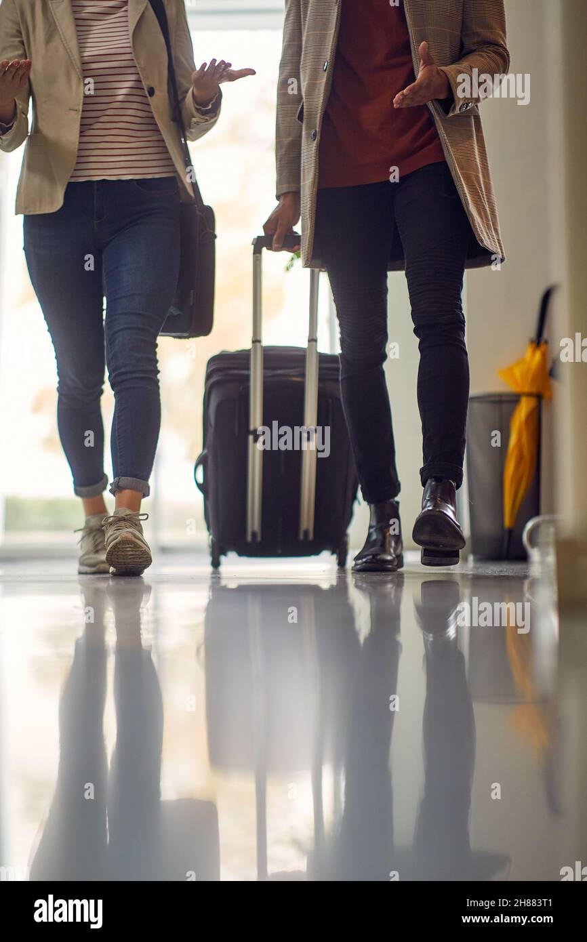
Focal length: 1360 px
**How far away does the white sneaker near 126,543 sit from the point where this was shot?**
3377 mm

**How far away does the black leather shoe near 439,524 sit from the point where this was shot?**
3159 mm

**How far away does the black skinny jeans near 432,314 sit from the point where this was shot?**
3318 mm

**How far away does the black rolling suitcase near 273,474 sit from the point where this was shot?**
4250 mm

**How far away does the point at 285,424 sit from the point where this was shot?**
4281 mm

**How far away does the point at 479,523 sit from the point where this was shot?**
5416 mm

